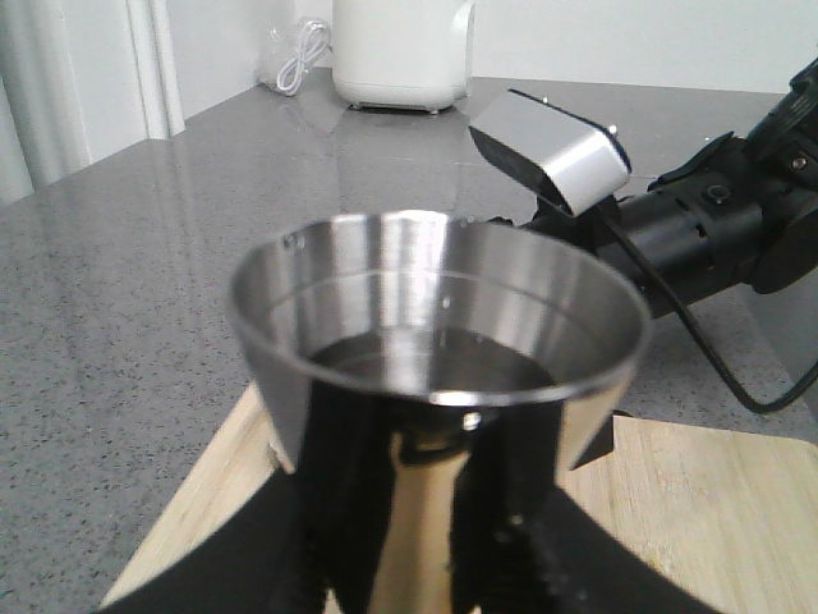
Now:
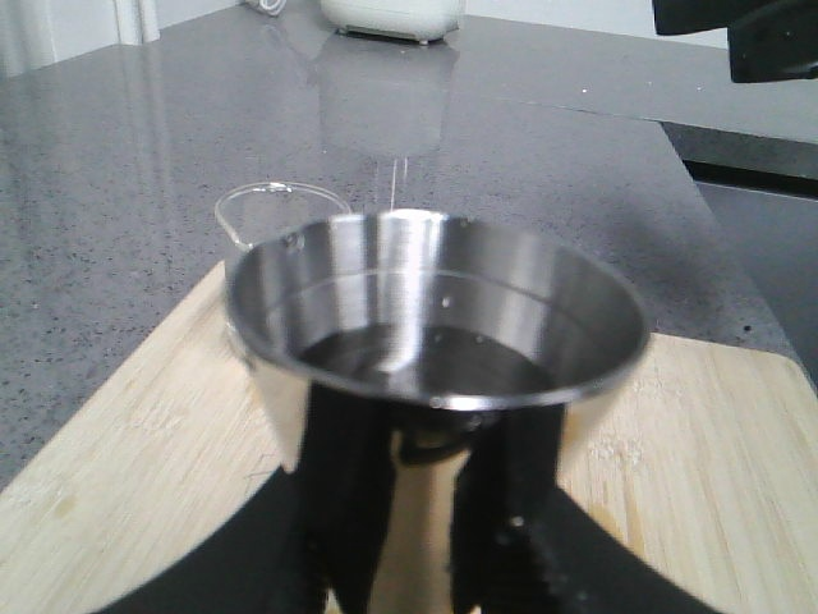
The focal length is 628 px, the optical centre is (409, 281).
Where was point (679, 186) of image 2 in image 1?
hidden
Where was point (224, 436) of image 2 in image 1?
hidden
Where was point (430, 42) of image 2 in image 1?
[440, 111]
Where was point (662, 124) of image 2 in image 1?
hidden
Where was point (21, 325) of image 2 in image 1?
[78, 451]
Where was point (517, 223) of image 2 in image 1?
hidden
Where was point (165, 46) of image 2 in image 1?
[190, 137]
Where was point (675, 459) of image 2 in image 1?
[706, 566]
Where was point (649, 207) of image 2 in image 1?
hidden
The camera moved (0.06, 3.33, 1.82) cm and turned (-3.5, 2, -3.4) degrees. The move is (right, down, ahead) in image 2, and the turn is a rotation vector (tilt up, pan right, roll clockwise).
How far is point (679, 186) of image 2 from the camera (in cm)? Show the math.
Same point in image 1: hidden, so can't triangulate
Depth ≈ 52.8 cm
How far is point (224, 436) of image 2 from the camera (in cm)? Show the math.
Same point in image 1: hidden, so can't triangulate
Depth ≈ 21.7 cm
